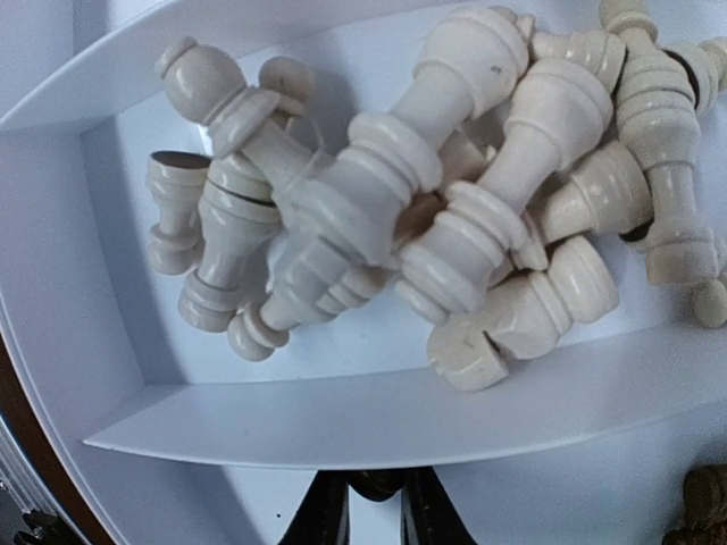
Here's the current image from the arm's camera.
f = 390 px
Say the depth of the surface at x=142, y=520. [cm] 8.3cm
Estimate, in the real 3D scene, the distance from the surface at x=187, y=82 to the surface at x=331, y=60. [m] 0.033m
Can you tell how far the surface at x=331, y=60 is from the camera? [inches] 2.8in
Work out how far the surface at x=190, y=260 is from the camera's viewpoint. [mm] 82mm
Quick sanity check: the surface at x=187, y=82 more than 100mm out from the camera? no
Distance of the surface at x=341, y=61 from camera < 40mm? no
